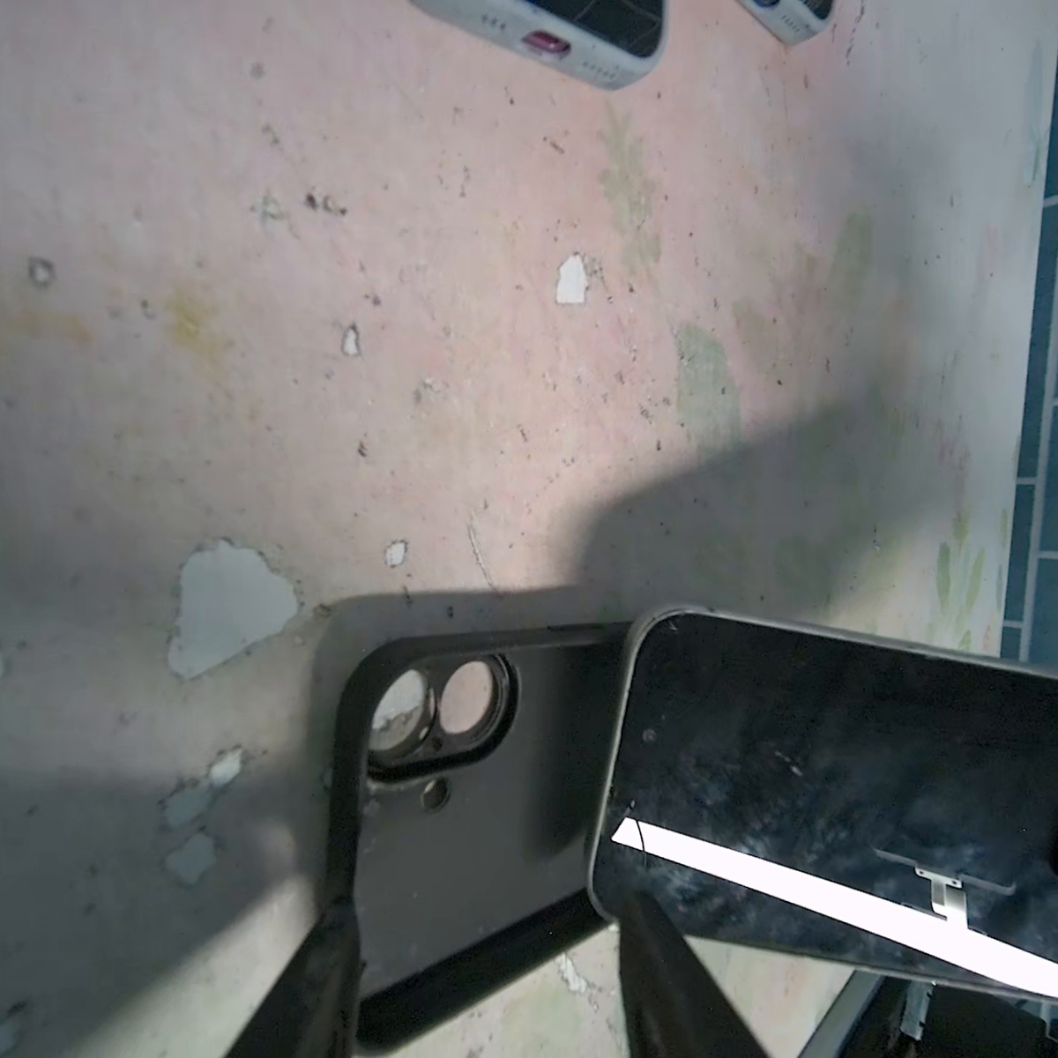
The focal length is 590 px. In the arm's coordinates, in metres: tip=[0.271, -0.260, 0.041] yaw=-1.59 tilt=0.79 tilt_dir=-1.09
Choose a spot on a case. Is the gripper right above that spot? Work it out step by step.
Case: pixel (488, 825)
Where the gripper would land: (387, 850)
Offset right in the image ≈ 0.025 m
Offset up in the image ≈ -0.005 m (as if seen from straight overhead; perspective puts the point's pixel above the landing spot)
Image right, in the arm's axes = (cos(yaw), sin(yaw)) = (cos(-1.59), sin(-1.59)) = (-0.019, -1.000)
Image up, in the arm's axes = (-sin(yaw), cos(yaw)) = (1.000, -0.019)
Move = offset right · image right + offset up · image up = 0.025 · (-0.019, -1.000) + (-0.005) · (1.000, -0.019) = (-0.005, -0.025) m
Target = tip + move = (0.271, -0.260) + (-0.005, -0.025) = (0.266, -0.285) m
Distance to move = √((-0.005)² + (-0.025)²) = 0.025 m
Lined up (within 0.02 m)? 0.025 ≥ 0.02, so no
